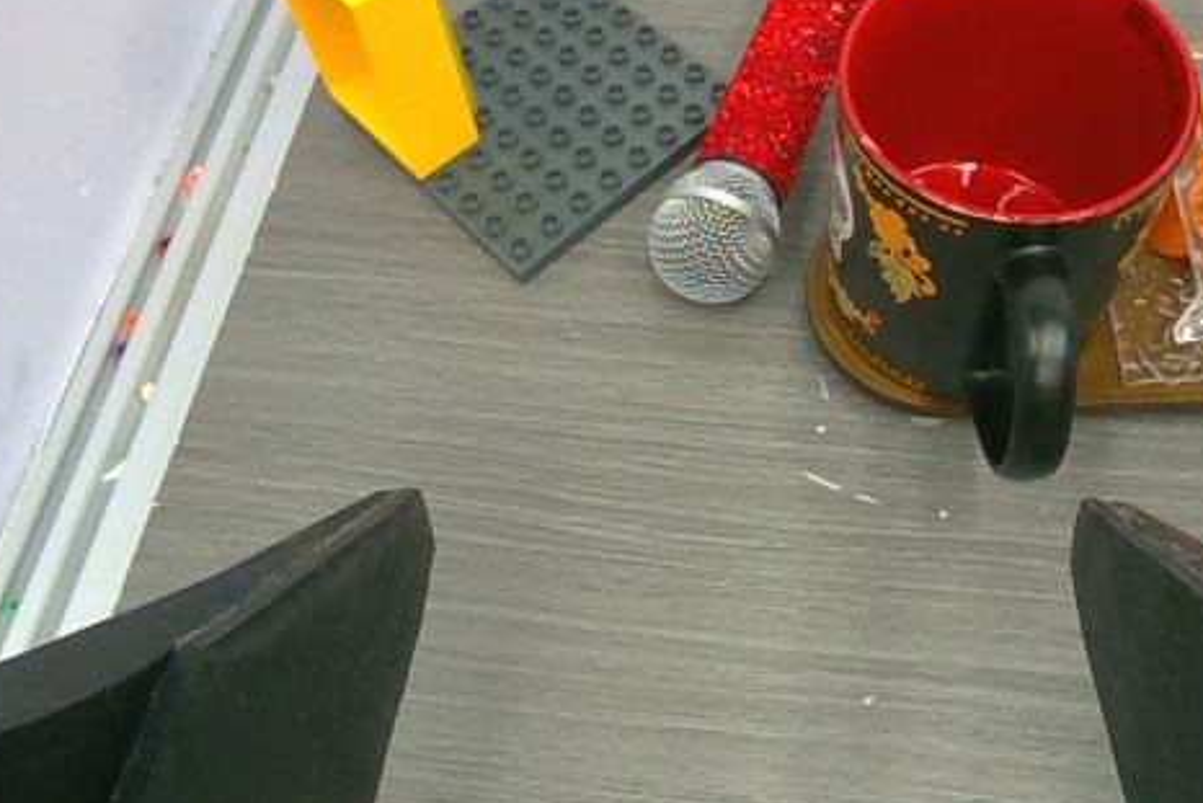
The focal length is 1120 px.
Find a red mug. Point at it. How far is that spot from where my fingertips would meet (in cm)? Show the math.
Where the fingertips would meet: pixel (742, 522), depth ≈ 14.9 cm
Red mug: pixel (1013, 73), depth ≈ 38.2 cm
Ahead = object depth - fingertip depth = 38.2 - 14.9 = 23.3 cm
Right of the fingertips ≈ 8.8 cm
Down from the fingertips ≈ -12.5 cm
Distance = √(ahead² + right² + down²) = √(23.3² + 8.8² + (-12.5)²) = 27.9 cm
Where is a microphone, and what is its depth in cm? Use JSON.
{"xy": [716, 220], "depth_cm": 40.9}
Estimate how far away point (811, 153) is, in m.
0.482
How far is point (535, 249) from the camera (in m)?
0.451
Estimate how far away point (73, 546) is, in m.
0.426
